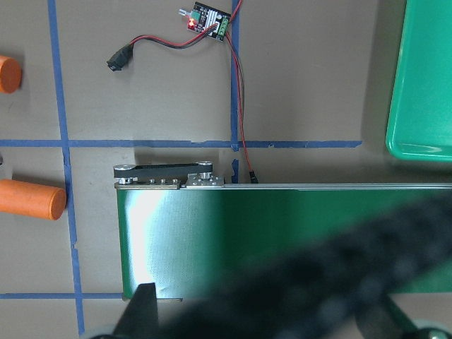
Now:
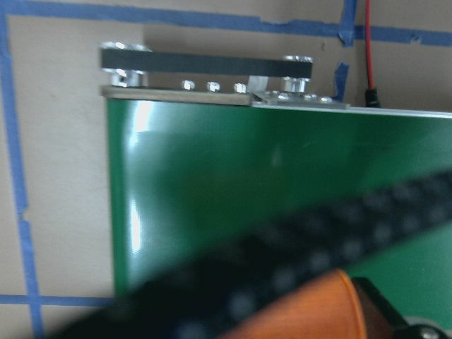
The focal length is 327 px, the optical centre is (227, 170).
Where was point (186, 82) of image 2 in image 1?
[151, 180]
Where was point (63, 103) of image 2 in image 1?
[95, 187]
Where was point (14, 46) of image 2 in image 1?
[72, 161]
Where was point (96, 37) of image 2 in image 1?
[111, 154]
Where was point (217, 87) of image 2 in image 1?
[164, 182]
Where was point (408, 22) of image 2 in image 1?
[265, 137]
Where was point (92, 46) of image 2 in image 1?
[109, 159]
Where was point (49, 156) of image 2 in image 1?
[88, 213]
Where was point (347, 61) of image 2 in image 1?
[237, 158]
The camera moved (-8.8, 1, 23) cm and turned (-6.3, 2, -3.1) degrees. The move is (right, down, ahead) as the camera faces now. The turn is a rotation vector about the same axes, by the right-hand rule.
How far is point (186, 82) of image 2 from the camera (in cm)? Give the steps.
Same point in image 1: (151, 180)
Lens distortion: small
Corrected for the turn = (151, 180) rotated by (6.3, -2, 3.1) degrees = (139, 139)
Parallax in y = 139 − 82 = 57 px
Pixels from centre = 139 − 170 = -31 px
Depth = (focal length × move down − pixels from centre × move ahead) / parallax = (327 × 1 − (-31) × 23) / 57 = (327 − (-713)) / 57 = 1040 / 57 = 18.2 cm
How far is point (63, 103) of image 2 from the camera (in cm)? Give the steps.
Same point in image 1: (95, 187)
Lens distortion: small
Corrected for the turn = (95, 187) rotated by (6.3, -2, 3.1) degrees = (82, 143)
Parallax in y = 143 − 103 = 40 px
Pixels from centre = 143 − 170 = -27 px
Depth = (focal length × move down − pixels from centre × move ahead) / parallax = (327 × 1 − (-27) × 23) / 40 = (327 − (-621)) / 40 = 948 / 40 = 23.7 cm
